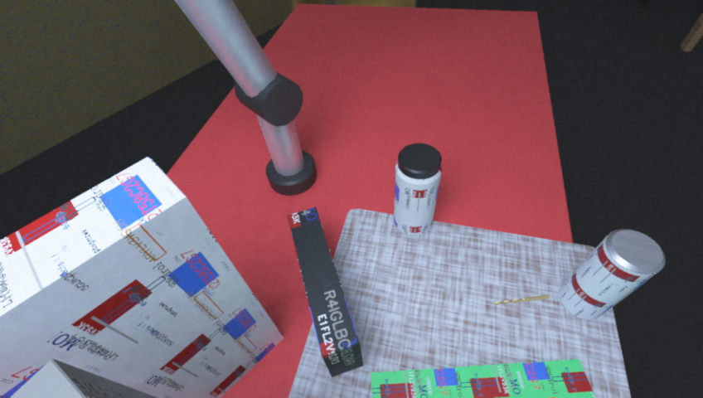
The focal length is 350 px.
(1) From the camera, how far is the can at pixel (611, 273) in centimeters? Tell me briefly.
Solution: Roughly 36.6 cm from the viewpoint.
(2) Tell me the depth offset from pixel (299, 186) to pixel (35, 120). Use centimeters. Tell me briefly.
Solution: Looks like 125.7 cm.
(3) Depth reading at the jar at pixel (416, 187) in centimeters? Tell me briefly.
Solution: That's 45.1 cm.
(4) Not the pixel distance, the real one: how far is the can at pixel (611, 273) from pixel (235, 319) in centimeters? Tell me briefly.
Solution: I'd say 39.0 cm.
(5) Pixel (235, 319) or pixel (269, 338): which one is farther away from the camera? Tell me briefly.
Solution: pixel (269, 338)
